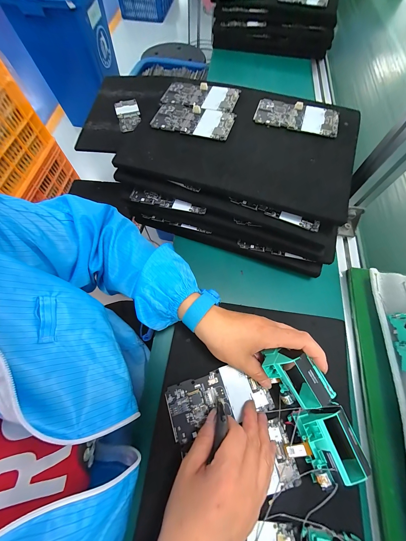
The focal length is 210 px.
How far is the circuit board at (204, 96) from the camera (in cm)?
37.1
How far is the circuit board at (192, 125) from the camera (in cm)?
34.4
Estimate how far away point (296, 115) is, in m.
0.34
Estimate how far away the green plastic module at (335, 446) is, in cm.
24.0
